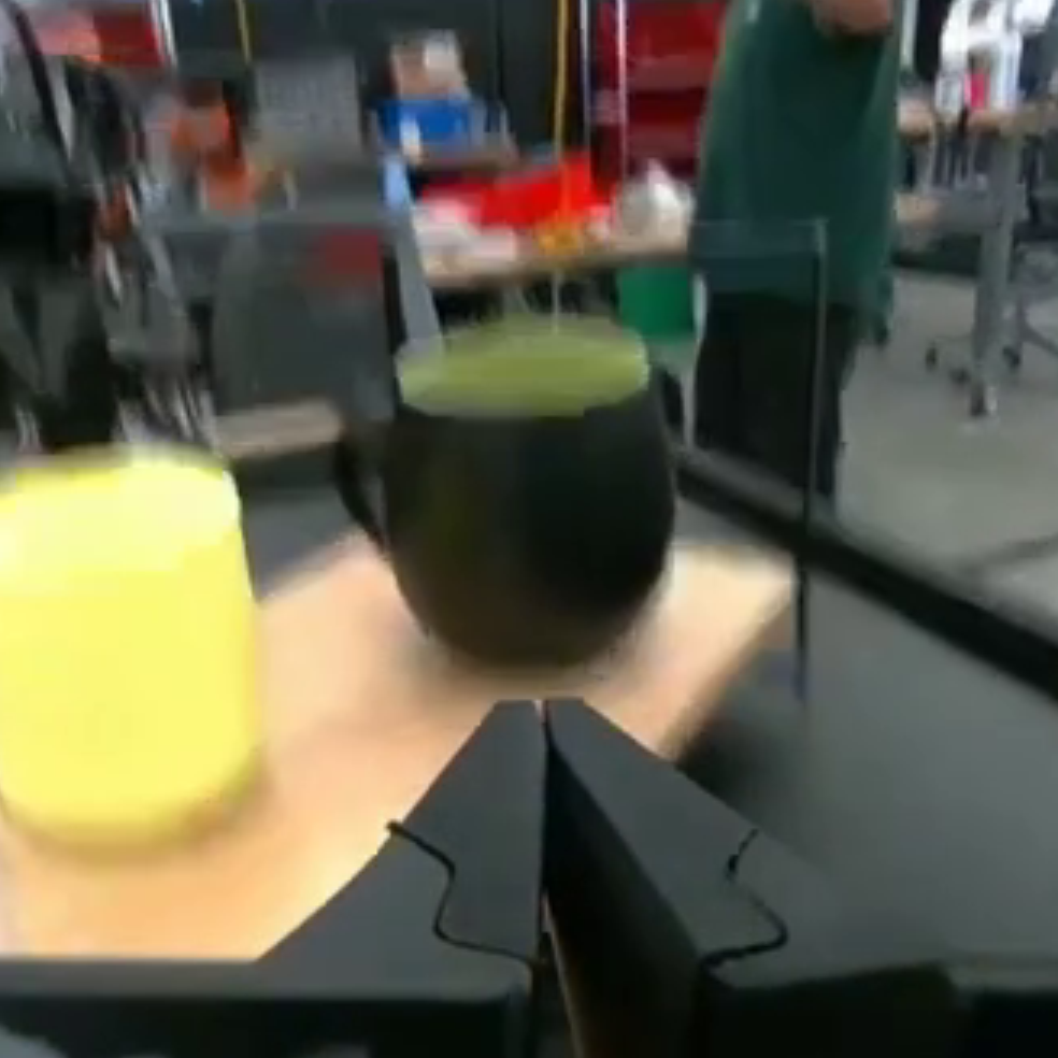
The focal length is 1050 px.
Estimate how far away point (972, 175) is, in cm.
311.9
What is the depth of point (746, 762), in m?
0.39
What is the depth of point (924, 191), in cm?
323.2
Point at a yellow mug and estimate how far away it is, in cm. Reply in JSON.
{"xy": [75, 569], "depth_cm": 26.0}
